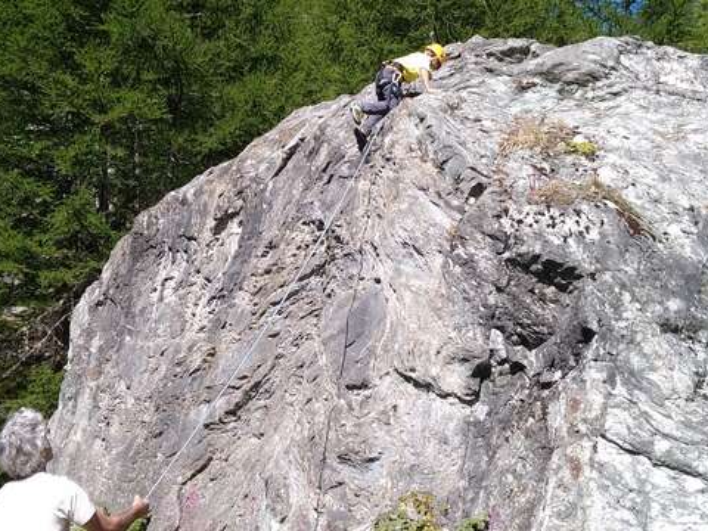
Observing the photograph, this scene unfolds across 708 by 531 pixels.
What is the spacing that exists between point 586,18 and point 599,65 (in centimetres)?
793

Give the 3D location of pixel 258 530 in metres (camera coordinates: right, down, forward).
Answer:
(-0.78, 2.16, 6.42)

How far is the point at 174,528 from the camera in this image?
7266 millimetres

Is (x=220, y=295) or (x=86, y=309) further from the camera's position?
(x=86, y=309)

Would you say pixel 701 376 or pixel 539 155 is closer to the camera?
pixel 701 376

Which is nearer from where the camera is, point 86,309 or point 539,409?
point 539,409

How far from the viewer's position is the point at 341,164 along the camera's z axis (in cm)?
762

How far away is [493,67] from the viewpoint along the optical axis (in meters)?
8.38

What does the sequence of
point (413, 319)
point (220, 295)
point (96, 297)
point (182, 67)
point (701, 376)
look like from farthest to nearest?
1. point (182, 67)
2. point (96, 297)
3. point (220, 295)
4. point (413, 319)
5. point (701, 376)

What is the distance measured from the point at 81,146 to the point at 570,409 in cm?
999

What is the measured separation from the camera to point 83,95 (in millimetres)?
12773

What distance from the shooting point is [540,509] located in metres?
4.84

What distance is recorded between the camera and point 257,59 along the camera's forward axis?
1498cm

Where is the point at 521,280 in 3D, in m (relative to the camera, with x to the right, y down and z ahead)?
(1.23, 0.11, 5.74)

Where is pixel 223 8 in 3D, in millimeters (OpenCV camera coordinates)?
(-2480, -4893, 14953)

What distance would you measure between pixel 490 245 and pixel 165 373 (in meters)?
4.21

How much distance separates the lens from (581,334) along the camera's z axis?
524 cm

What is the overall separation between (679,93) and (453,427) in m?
3.89

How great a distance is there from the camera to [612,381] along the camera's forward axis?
4.96m

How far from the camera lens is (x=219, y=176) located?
952cm

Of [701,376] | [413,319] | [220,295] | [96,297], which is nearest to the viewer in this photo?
[701,376]

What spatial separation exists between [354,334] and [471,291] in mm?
1099

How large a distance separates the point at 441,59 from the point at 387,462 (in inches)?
193
